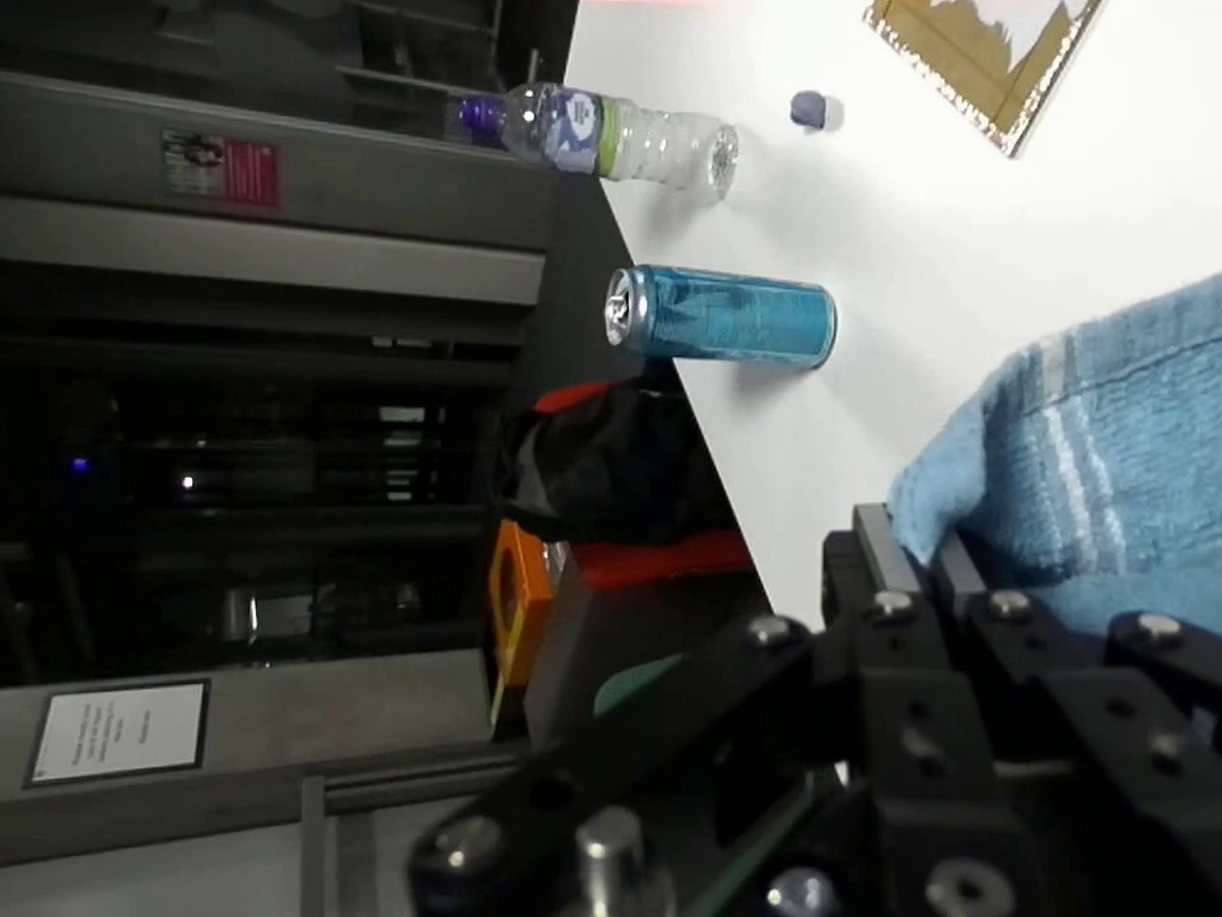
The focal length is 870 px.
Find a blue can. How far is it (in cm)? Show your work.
Pixel: (736, 315)
Opposite edges: (605, 308), (836, 325)
Span in the image = sqrt((836 - 605)^2 + (325 - 308)^2) = 232 px
Real span ≈ 17.2 cm
Depth = focal length * real span / span in the image = 870 * 17.2 / 232 = 64.5 cm
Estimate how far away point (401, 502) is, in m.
5.19
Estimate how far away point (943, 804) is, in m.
0.08
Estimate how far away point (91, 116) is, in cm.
335.8
